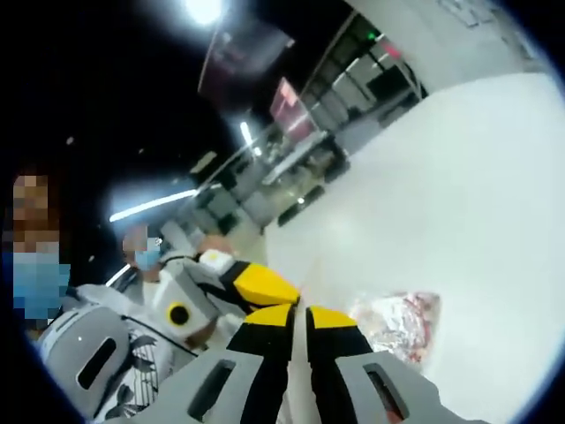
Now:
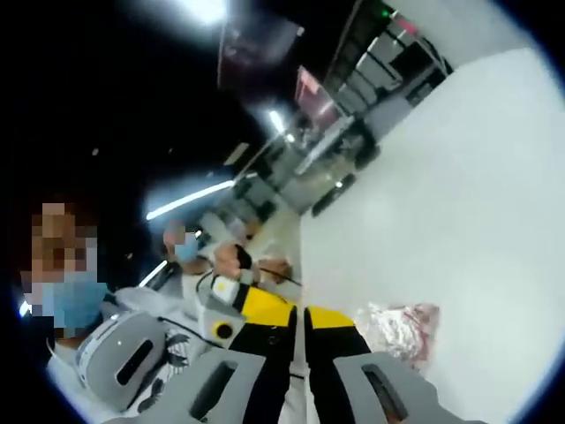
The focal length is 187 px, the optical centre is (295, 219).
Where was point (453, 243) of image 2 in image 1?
[427, 240]
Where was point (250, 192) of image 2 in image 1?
[212, 203]
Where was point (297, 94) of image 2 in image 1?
[273, 106]
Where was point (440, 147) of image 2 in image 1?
[410, 161]
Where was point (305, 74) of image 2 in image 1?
[285, 86]
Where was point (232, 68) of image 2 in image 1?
[215, 74]
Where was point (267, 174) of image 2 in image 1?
[231, 186]
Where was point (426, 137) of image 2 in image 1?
[397, 153]
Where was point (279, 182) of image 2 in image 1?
[243, 194]
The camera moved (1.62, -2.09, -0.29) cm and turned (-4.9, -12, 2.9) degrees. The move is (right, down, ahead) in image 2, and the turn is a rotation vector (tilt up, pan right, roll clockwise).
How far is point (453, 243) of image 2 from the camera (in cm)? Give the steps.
In image 1: (427, 240)
Lens distortion: too large to triangulate
Depth ≈ 13.1 cm
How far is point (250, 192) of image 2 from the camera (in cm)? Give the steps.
In image 1: (212, 203)
Lens distortion: too large to triangulate
Depth ≈ 445.5 cm
